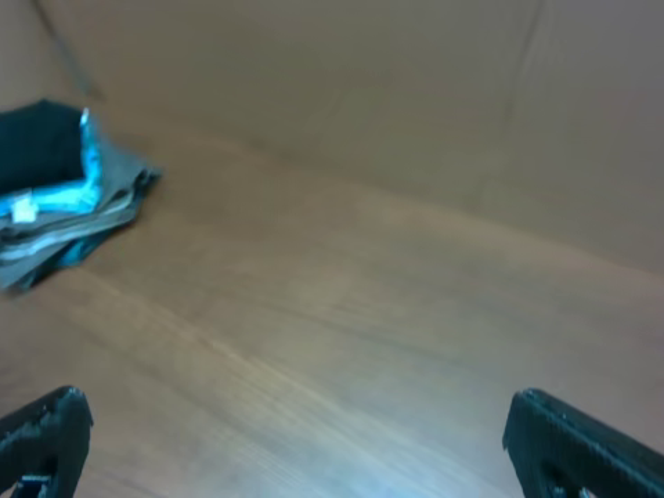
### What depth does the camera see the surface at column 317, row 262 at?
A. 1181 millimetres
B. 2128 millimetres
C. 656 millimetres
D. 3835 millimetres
C.

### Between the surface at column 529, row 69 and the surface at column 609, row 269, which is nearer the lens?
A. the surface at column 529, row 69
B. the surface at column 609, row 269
A.

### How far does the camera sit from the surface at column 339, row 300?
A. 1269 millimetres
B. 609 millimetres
B.

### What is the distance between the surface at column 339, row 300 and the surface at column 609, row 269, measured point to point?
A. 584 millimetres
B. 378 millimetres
B.

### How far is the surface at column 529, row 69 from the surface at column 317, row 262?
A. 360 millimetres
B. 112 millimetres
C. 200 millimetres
A.

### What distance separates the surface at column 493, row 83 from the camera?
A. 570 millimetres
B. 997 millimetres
A.

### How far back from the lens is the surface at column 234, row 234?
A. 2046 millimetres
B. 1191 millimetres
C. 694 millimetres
C.

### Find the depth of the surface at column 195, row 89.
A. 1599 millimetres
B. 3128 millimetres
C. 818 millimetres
C.

